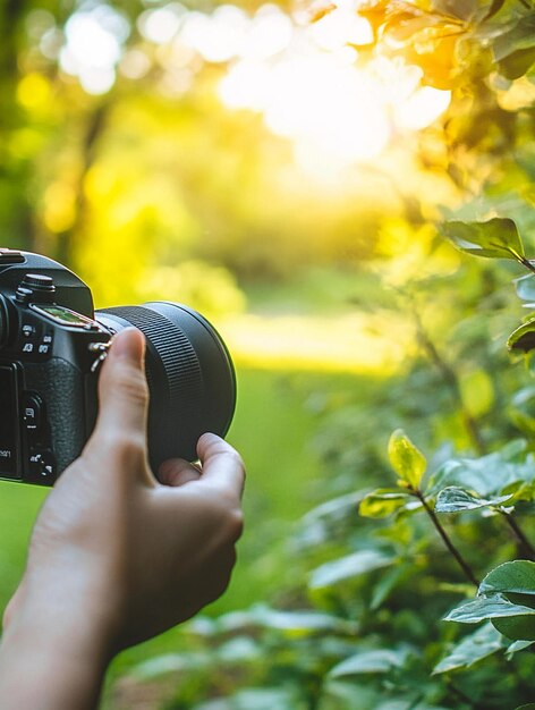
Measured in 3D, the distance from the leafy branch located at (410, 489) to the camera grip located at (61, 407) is 18.6 centimetres.
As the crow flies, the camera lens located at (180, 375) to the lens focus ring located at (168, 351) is 1.8 centimetres.
